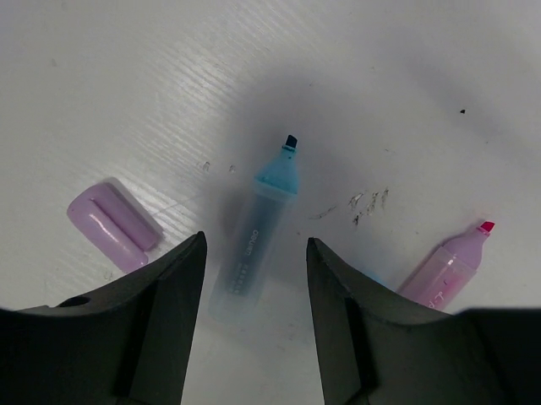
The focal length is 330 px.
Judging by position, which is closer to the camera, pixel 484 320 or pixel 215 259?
pixel 484 320

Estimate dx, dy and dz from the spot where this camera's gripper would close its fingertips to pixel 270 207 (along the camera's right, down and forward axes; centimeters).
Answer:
(0.6, -1.6, 2.1)

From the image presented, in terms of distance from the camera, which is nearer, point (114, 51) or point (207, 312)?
point (114, 51)

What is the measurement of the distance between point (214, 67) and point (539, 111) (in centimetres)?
16.3

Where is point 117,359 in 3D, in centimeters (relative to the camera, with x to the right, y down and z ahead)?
(-3.0, 3.1, 6.6)

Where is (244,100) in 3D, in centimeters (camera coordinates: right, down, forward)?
(-1.2, -4.9, 15.7)

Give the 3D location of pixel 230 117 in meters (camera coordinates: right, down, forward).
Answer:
(-0.019, -0.042, 0.159)

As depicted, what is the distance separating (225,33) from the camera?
0.488ft

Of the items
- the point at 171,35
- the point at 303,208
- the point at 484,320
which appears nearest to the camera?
the point at 484,320

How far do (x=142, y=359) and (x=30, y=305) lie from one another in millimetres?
147

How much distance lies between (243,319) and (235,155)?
94mm

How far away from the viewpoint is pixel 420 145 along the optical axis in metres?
0.166

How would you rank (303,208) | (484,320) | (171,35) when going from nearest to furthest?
(484,320), (171,35), (303,208)

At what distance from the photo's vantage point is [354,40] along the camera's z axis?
5.98 inches

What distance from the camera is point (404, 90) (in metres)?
0.159

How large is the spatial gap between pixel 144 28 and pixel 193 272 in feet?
0.362

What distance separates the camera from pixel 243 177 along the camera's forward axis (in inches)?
6.58

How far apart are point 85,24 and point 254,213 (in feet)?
0.379

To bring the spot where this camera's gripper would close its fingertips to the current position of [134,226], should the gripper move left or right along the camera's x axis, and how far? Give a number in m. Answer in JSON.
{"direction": "left", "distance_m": 0.060}

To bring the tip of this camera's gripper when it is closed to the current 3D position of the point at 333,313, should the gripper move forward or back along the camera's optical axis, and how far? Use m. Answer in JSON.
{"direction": "back", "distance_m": 0.058}

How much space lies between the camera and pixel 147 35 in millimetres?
148

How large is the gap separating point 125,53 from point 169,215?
7.9 centimetres

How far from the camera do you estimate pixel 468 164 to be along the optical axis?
0.558ft

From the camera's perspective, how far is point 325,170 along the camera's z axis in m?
0.168

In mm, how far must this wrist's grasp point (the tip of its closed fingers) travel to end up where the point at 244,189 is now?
33

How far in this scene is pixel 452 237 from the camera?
0.592 feet

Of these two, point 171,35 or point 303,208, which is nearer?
point 171,35
